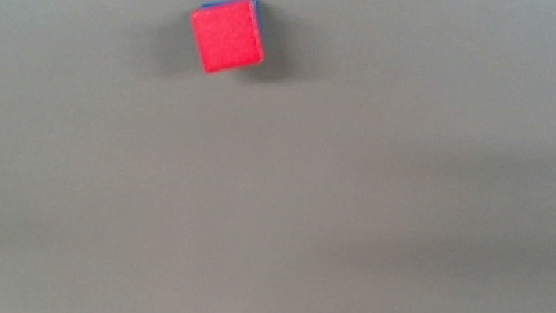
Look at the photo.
**Give me the range from the camera to the red block located at (x=227, y=38).
a) 6.3in
b) 10.5in
c) 29.4in
d) 17.5in**
d

**Find the true width of the red block located at (x=227, y=38).
a) 2.2in
b) 0.3in
c) 1.1in
d) 0.6in**
a

